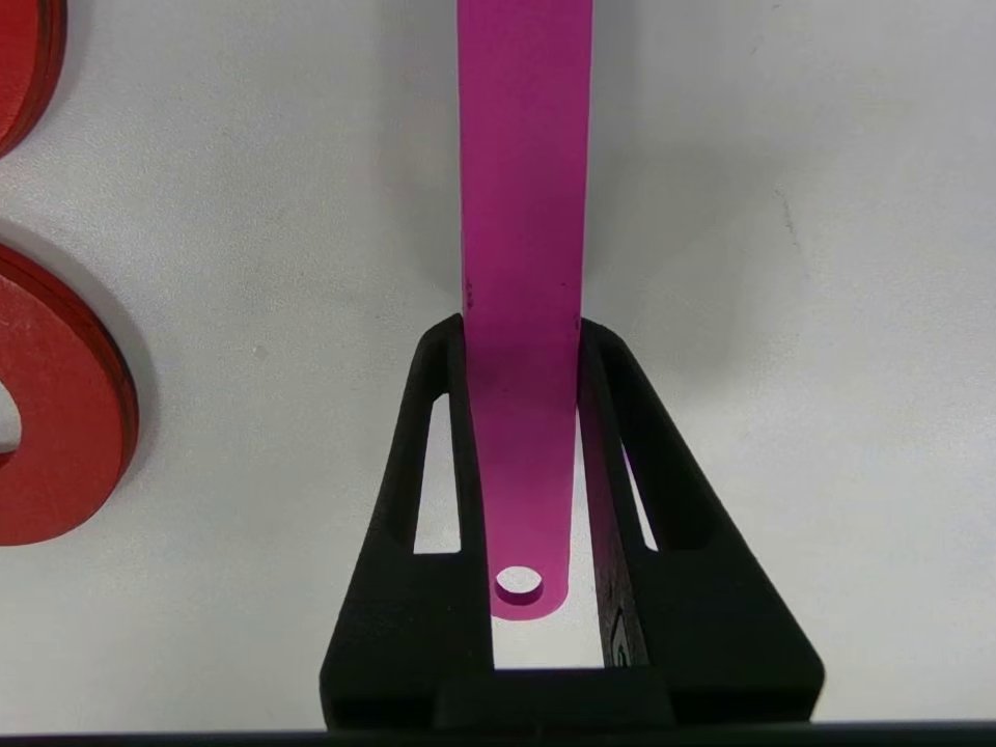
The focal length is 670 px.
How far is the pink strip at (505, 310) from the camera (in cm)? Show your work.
True size ≈ 1.9 cm
Edge pixels: (464, 310), (580, 310)
Size in the image = 580 - 464 = 116 px
Depth = focal length × true size / size in the image = 670 × 1.9 / 116 = 11.0 cm
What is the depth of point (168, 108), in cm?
11.2
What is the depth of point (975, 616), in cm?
17.5
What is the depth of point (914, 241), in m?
0.126
